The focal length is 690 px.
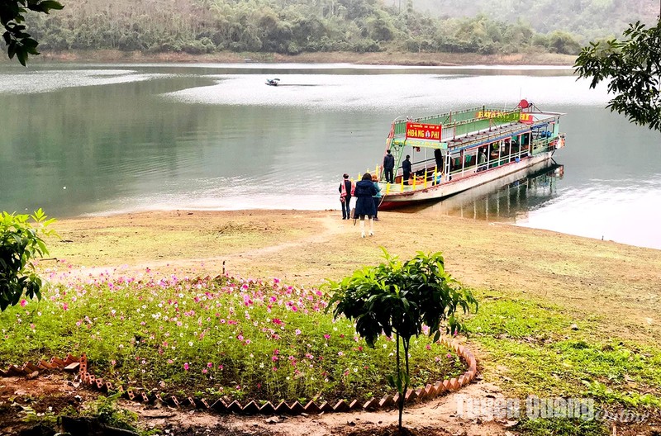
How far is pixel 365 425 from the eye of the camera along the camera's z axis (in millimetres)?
6445

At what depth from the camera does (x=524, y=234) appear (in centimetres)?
2231

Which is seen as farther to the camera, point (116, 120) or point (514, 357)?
point (116, 120)

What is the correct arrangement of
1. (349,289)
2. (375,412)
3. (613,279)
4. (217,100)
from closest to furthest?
1. (349,289)
2. (375,412)
3. (613,279)
4. (217,100)

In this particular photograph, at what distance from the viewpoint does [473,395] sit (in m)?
7.32

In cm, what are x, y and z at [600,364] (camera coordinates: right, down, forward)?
(322, 175, 828)

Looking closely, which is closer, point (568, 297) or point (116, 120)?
point (568, 297)

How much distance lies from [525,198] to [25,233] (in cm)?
2734

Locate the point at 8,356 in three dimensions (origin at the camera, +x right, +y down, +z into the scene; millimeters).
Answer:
(-3633, 1562, 7828)

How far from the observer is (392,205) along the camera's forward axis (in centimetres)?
2745

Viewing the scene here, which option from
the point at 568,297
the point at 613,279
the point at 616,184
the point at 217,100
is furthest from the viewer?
the point at 217,100

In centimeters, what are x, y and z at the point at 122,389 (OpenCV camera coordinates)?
(-210, 174, 702)

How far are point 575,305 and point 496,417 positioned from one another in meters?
5.53

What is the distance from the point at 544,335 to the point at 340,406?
394cm

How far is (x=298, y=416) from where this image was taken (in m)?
6.67

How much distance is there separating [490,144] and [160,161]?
17756mm

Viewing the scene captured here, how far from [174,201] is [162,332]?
21517 mm

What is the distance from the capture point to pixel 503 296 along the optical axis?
38.6 feet

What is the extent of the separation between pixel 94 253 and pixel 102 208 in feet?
44.5

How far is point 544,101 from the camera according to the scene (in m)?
71.0

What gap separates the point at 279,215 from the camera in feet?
81.0

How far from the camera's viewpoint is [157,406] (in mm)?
6750
